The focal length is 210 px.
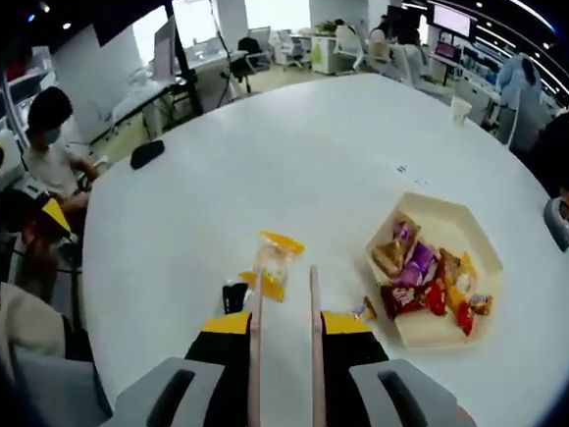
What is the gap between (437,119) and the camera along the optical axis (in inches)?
17.86

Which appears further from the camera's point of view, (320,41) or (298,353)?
(320,41)

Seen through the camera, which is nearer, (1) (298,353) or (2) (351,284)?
(1) (298,353)

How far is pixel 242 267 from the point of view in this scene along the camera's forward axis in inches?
9.21

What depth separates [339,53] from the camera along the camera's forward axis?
249.5 cm

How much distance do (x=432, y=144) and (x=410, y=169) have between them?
14.4 cm

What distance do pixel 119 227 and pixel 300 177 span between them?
338 mm

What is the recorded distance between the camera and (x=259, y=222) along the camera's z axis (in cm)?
27.2

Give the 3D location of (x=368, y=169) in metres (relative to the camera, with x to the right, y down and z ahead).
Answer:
(0.139, -0.074, 0.321)

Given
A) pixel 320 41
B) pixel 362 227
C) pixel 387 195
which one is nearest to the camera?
pixel 362 227

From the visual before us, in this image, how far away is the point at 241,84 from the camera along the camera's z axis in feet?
7.101

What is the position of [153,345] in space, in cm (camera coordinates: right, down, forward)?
(-15.7, 15.6, 17.4)

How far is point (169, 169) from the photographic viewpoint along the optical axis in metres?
0.373

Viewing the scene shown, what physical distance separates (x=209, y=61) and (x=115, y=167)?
1.626m

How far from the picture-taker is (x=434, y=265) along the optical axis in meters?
0.192

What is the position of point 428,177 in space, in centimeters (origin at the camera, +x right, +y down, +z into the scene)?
(25.6, -6.6, 30.3)

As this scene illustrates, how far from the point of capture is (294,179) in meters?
0.318

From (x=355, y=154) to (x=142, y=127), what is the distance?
11.465 ft

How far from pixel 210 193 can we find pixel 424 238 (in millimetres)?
320

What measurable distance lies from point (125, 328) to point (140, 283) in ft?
0.235

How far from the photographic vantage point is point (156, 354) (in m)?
0.167

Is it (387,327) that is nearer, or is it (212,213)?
(387,327)

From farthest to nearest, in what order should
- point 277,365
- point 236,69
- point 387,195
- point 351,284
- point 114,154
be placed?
point 114,154, point 236,69, point 387,195, point 351,284, point 277,365
